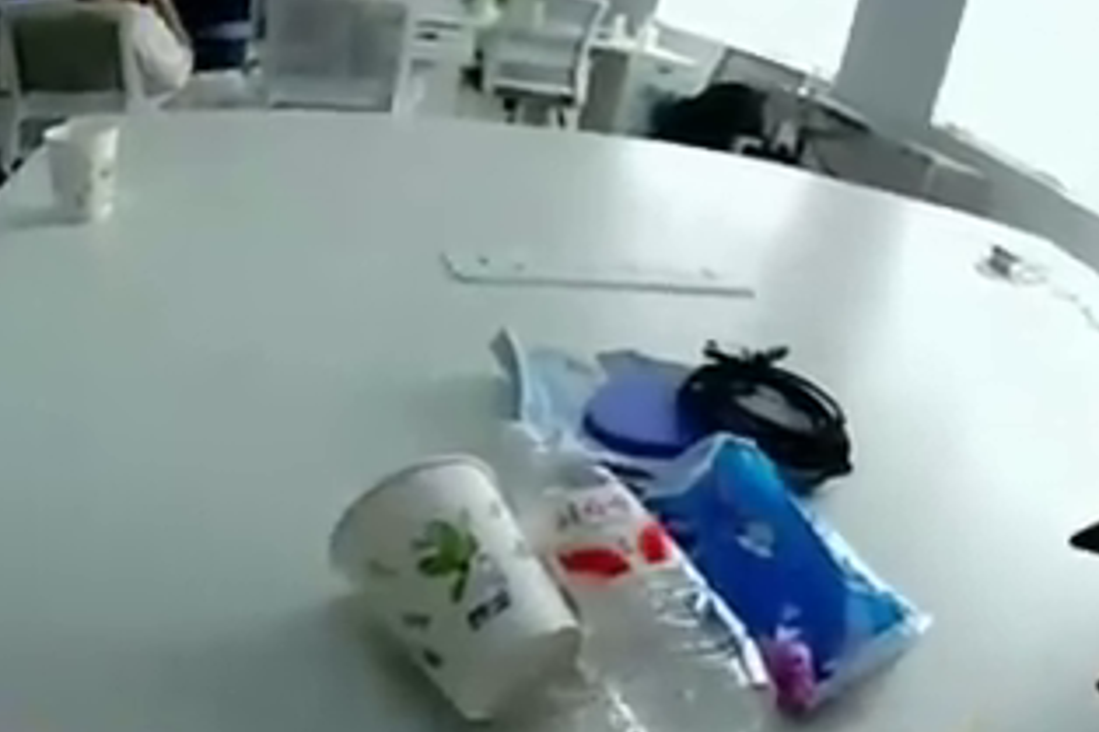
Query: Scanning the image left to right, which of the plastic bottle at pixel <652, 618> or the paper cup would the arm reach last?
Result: The plastic bottle
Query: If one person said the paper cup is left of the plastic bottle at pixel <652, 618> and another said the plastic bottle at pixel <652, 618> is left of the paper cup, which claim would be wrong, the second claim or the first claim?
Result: The second claim
